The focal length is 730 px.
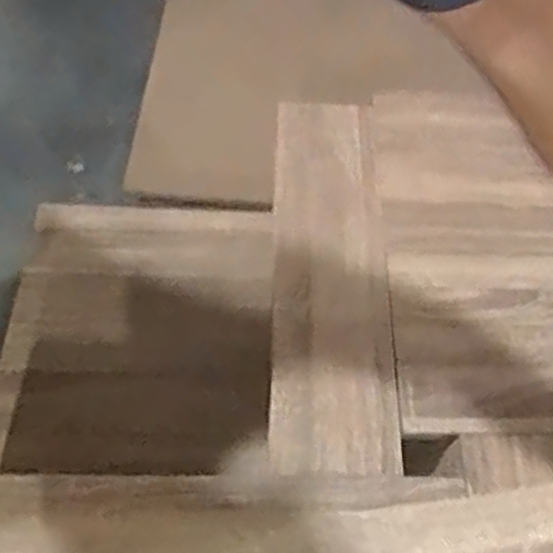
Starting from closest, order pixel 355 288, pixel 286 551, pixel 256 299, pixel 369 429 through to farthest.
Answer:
pixel 286 551, pixel 369 429, pixel 355 288, pixel 256 299

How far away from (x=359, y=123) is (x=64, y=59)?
132.4 cm

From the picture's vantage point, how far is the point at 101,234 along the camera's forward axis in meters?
1.215

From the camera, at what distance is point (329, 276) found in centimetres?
87.1

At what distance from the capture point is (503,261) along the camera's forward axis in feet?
2.951

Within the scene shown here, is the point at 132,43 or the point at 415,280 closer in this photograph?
the point at 415,280

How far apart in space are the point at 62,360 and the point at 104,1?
1.362 m

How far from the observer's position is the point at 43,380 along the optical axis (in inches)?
42.71

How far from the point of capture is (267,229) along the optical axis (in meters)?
1.236

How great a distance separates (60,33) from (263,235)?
1.206 metres

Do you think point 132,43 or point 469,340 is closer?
point 469,340

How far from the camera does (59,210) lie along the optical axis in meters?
1.240

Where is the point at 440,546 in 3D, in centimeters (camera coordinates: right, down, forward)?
(10.6, 17.5, 46.2)

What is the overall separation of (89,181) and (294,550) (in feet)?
5.215

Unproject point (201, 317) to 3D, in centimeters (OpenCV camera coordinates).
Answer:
(-11.3, 6.2, 111.8)

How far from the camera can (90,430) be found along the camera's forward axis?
1.025 meters

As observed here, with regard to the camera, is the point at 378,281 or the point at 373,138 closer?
the point at 378,281

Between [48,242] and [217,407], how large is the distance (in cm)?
43.4

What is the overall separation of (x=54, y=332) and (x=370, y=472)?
0.595 m

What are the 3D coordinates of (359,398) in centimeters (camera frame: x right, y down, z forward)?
(9.0, 13.2, 78.2)

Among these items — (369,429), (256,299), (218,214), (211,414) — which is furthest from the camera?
(218,214)

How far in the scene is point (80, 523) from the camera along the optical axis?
2.356ft

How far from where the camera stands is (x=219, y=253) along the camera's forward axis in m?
1.210
